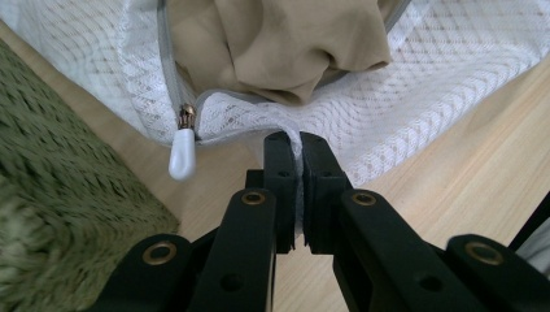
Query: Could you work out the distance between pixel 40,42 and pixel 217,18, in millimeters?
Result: roughly 112 millimeters
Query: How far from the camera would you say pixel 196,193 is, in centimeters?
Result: About 18 centimeters.
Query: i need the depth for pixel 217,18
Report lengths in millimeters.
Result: Depth: 162 millimeters.
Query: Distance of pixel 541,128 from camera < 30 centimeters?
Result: yes
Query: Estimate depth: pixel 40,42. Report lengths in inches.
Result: Close to 7 inches.
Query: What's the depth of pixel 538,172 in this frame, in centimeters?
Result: I'd estimate 19 centimeters.
